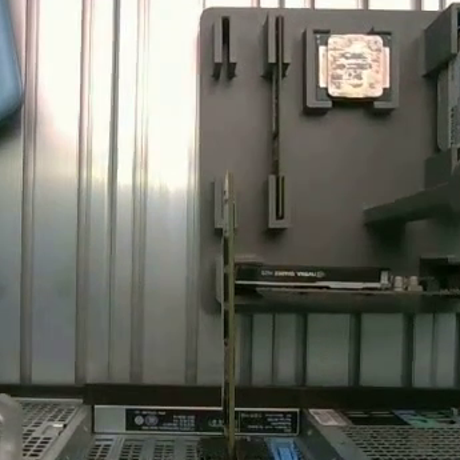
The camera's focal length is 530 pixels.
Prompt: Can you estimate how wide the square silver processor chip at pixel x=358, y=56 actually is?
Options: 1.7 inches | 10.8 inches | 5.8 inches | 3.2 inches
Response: 1.7 inches

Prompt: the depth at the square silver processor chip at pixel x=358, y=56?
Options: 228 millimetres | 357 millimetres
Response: 357 millimetres

